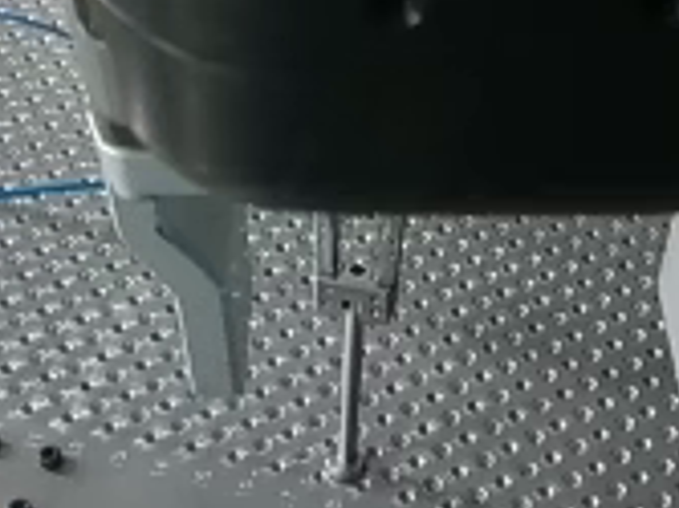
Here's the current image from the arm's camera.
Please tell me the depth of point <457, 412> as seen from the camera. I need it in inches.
23.0 inches
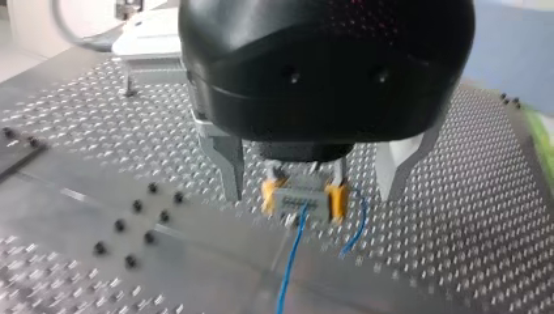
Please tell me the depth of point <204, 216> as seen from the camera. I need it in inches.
16.6 inches
